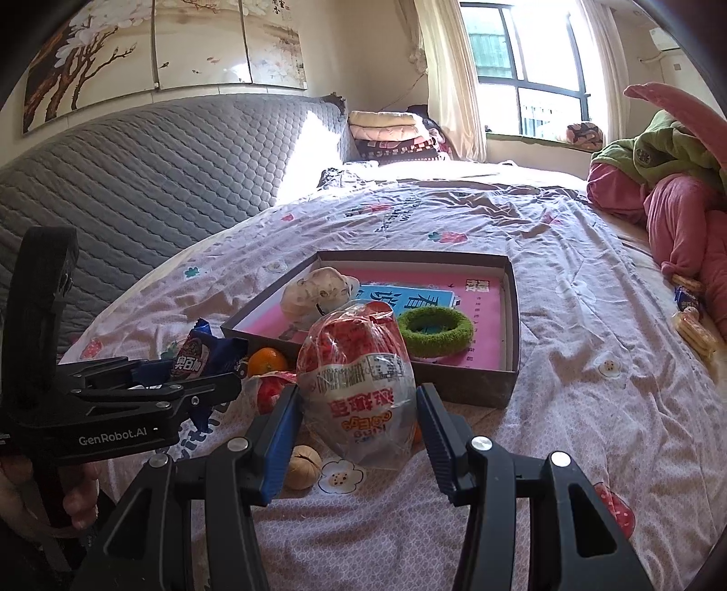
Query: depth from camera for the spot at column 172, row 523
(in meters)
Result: Somewhere near 0.043 meters.
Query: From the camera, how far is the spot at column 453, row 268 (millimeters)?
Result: I'd estimate 374 millimeters.
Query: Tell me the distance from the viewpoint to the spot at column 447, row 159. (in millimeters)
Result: It's 1750 millimeters away.
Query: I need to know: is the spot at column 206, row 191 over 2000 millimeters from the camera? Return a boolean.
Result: False
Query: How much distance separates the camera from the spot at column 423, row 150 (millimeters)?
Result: The camera is 1669 millimeters from the spot at column 423, row 150.
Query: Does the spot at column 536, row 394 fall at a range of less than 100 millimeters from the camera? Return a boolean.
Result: False
